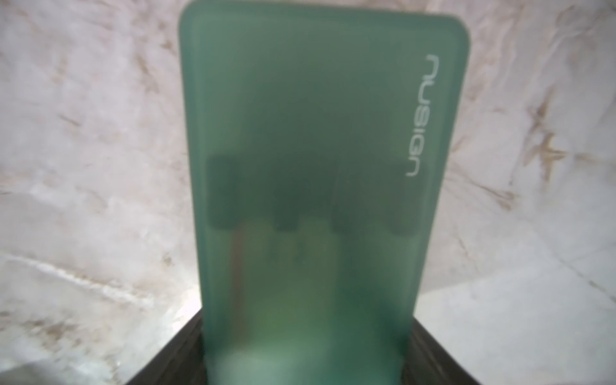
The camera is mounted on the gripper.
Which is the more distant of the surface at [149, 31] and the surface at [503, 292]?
The surface at [503, 292]
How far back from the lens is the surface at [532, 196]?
About 9.0 centimetres
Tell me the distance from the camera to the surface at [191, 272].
About 10.1 centimetres
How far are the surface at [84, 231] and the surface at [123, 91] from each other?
About 6.2 centimetres
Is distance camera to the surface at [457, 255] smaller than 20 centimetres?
Yes
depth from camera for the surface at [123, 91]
About 8.3 centimetres
